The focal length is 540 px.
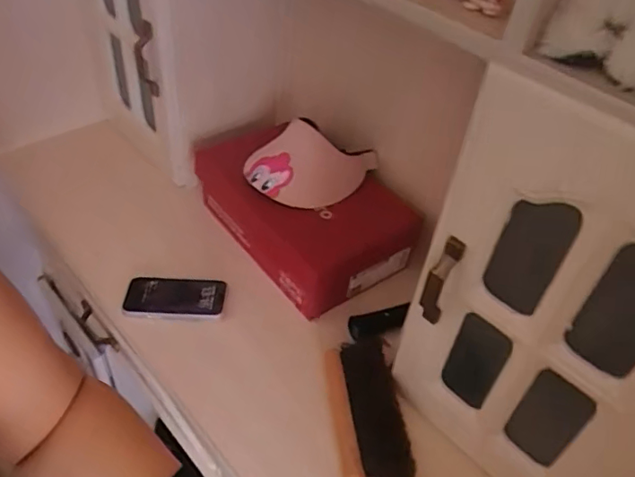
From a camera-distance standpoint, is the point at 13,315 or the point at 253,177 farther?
the point at 253,177

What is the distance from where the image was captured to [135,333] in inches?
29.67

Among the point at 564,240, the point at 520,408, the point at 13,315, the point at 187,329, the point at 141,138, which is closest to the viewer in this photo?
the point at 13,315

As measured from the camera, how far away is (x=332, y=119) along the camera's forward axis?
0.81m

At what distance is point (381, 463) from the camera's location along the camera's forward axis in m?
0.64

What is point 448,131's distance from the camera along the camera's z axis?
2.285ft

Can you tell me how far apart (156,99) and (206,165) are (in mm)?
134

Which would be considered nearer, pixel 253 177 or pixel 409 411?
pixel 409 411

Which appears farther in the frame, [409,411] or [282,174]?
[282,174]

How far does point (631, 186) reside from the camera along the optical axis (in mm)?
390

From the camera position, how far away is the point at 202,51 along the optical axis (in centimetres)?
73.7

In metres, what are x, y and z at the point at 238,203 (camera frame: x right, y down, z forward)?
(-0.126, -0.056, 0.855)

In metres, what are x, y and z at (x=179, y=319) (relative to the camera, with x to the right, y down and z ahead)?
(-0.197, 0.116, 0.769)

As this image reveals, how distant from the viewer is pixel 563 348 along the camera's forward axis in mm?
501

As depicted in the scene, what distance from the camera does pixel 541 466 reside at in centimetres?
58.9

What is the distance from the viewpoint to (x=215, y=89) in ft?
2.56

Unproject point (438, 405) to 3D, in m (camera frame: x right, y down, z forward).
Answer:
(0.151, 0.209, 0.671)

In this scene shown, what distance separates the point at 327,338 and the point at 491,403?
290 mm

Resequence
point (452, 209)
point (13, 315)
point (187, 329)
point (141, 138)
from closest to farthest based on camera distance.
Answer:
1. point (13, 315)
2. point (452, 209)
3. point (187, 329)
4. point (141, 138)

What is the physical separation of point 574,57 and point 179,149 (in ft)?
2.21

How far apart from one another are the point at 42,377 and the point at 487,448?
499 millimetres

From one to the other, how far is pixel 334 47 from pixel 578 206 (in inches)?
14.22

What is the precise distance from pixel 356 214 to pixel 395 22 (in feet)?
1.12
